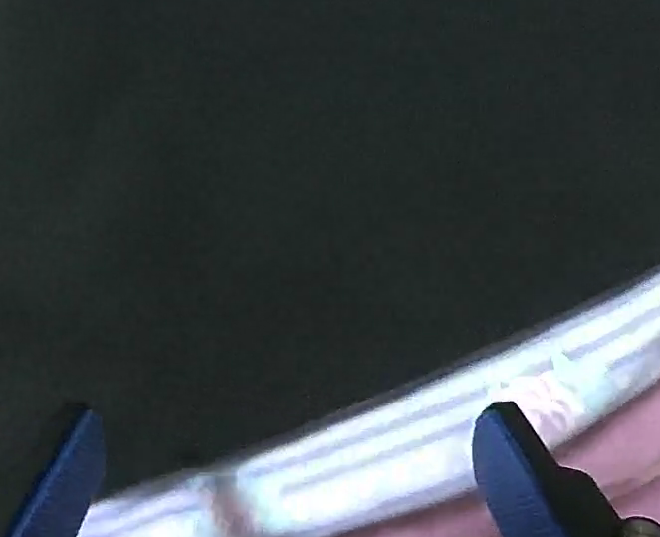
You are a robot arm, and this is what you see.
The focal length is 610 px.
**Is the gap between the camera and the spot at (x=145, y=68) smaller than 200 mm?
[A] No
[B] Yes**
[B] Yes

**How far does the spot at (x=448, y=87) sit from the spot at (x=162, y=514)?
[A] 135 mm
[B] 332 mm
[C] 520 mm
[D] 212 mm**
[A] 135 mm

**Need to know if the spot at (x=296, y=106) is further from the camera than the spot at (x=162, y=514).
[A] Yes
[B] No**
[B] No

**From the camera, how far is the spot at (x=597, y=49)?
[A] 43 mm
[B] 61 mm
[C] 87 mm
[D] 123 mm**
[D] 123 mm

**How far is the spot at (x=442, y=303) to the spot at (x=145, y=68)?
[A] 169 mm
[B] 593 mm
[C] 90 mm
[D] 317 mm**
[C] 90 mm

